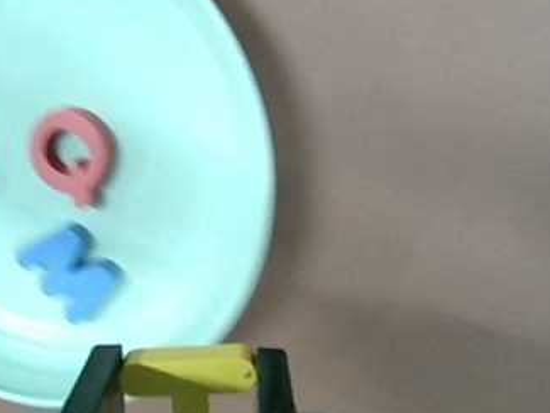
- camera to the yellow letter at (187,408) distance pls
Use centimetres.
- 14.6 cm
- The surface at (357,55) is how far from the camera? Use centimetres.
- 22.3 cm
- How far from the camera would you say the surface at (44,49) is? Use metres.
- 0.241 m
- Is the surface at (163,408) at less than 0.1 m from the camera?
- No
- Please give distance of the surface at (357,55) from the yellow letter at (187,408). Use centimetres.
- 13.2 cm
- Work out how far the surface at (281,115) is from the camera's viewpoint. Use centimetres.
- 23.5 cm
